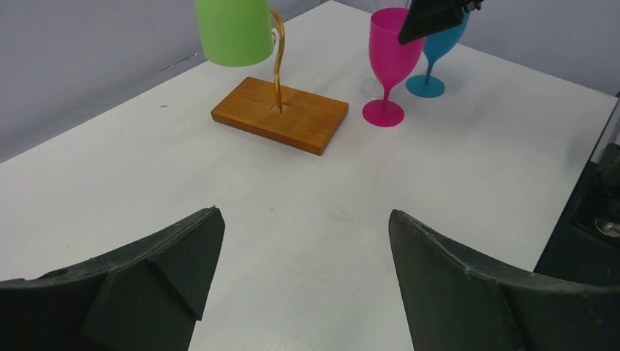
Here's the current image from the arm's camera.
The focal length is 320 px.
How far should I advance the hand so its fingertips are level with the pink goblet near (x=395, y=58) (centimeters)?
about 33.7 centimeters
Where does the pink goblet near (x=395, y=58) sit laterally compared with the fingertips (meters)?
right 0.116 meters
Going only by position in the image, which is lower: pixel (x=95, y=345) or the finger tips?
pixel (x=95, y=345)
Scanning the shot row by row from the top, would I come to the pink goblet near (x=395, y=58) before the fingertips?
yes
